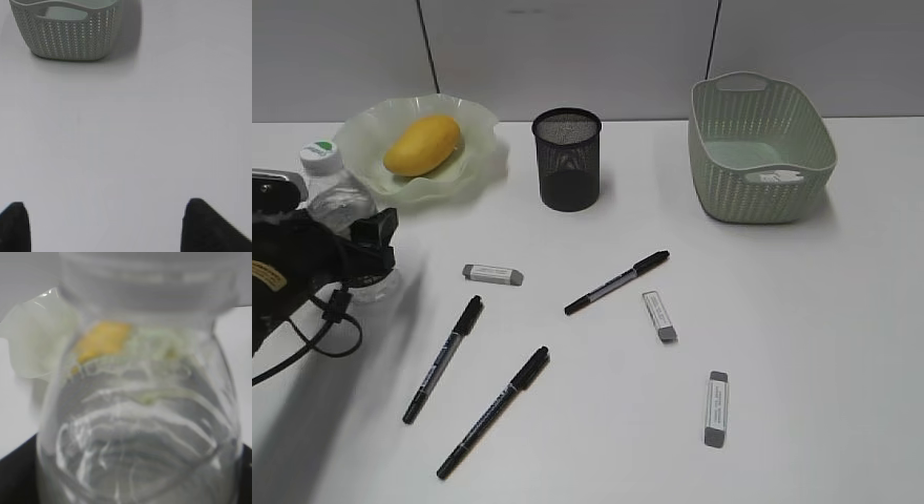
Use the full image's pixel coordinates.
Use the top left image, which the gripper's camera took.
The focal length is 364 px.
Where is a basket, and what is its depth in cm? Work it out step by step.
Location: (66, 33)
Endpoints: (17, 24), (120, 24)
Size in the image = 120 - 17 = 103 px
Real size ≈ 13.7 cm
Depth = focal length * real size / size in the image = 364 * 13.7 / 103 = 48.4 cm
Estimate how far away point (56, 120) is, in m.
0.460
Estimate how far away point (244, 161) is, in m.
0.423
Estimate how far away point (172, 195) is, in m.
0.394
